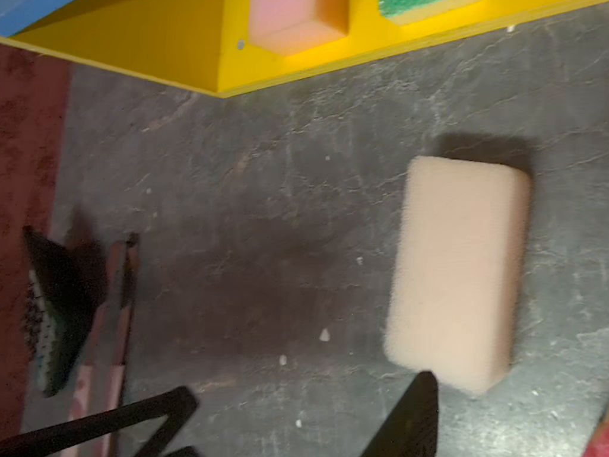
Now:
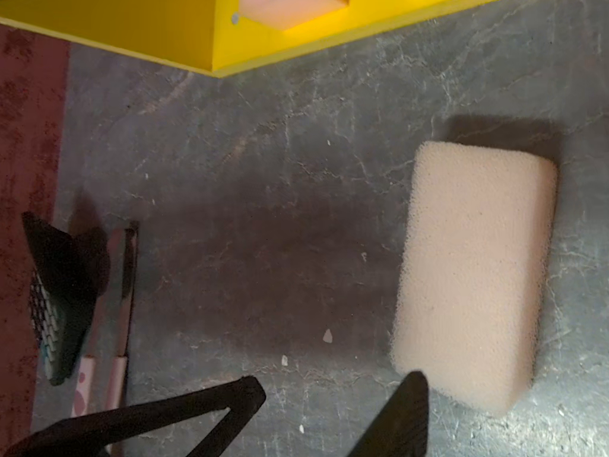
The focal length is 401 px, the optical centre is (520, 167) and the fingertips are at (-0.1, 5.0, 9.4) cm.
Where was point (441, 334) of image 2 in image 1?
[430, 327]
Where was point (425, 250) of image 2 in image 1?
[416, 252]
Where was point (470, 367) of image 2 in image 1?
[455, 356]
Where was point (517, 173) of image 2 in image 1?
[497, 183]
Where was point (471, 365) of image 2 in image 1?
[456, 354]
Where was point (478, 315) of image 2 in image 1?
[462, 308]
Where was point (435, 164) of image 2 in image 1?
[426, 176]
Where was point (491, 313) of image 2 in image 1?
[474, 307]
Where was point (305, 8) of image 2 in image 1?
[309, 37]
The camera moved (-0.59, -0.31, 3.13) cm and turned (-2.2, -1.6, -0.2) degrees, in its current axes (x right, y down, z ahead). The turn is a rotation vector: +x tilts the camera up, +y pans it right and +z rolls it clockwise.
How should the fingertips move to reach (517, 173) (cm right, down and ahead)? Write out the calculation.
Same point in image 1: (497, 183)
Lens distortion: small, but non-square pixels can throw off triangulation
Estimated depth ≈ 17.9 cm
Right of the camera = (x − centre x) × depth / focal length = (517 − 520) × 17.9 / 401 = -0.1 cm
Down from the camera = (y − centre y) × depth / focal length = (173 − 167) × 17.9 / 401 = 0.3 cm
From the fingertips = (right, down, depth) − fingertips = (-0.1, 0.3, 17.9) − (-0.1, 5.0, 9.4) = (0.0, -4.7, 8.5) cm
Between the fingers? no
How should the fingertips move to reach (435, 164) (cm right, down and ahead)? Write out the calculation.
Same point in image 1: (426, 176)
Lens distortion: small
Corrected for the turn = (426, 176) rotated by (2.2, 1.6, 0.2) degrees = (438, 160)
Shift in y = 160 − 164 = -4 px, too small to triangulate
Estimated depth ≈ 20.1 cm
Right of the camera = (x − centre x) × depth / focal length = (435 − 520) × 20.1 / 401 = -4.3 cm
Down from the camera = (y − centre y) × depth / focal length = (164 − 167) × 20.1 / 401 = -0.2 cm
From the fingertips = (right, down, depth) − fingertips = (-4.3, -0.2, 20.1) − (-0.1, 5.0, 9.4) = (-4.2, -5.2, 10.7) cm
Between the fingers? no
